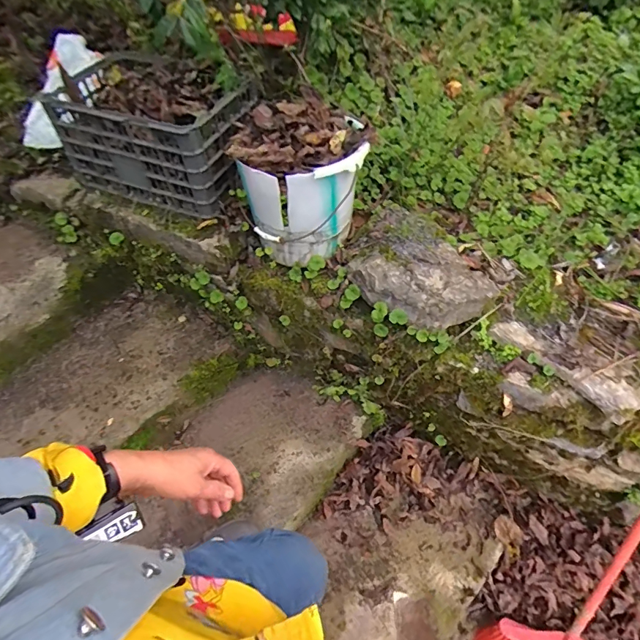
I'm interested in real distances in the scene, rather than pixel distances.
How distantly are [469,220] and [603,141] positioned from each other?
692 millimetres

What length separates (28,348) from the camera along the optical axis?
4.206 feet

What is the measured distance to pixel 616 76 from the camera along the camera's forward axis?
1.530 m

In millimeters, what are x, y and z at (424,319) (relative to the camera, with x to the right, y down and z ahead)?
(236, -1, 951)

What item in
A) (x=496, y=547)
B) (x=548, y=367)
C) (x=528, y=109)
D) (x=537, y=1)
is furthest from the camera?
(x=537, y=1)

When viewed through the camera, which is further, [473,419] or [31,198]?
[31,198]

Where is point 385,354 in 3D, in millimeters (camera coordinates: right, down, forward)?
(170, 90, 1091)

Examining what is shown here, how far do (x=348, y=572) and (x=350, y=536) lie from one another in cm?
9.0

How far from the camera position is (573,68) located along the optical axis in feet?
5.277

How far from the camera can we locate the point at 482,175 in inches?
54.00

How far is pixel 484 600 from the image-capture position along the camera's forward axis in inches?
47.44

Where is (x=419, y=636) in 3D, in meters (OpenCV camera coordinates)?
(0.189, 0.602, 0.799)

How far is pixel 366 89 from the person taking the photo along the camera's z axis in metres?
1.434

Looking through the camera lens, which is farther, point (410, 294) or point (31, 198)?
point (31, 198)

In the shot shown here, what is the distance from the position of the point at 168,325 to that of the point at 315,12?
101.6cm

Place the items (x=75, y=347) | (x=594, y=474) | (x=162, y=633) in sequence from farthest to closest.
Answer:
(x=75, y=347) > (x=594, y=474) > (x=162, y=633)

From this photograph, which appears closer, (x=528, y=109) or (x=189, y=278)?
(x=189, y=278)

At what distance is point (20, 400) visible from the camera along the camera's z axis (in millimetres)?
1274

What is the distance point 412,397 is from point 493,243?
1.561 ft

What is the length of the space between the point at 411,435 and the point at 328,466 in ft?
0.907

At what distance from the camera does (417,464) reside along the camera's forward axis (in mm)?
1252

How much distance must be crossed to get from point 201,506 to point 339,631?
84.6 cm

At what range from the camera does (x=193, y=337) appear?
1336 mm
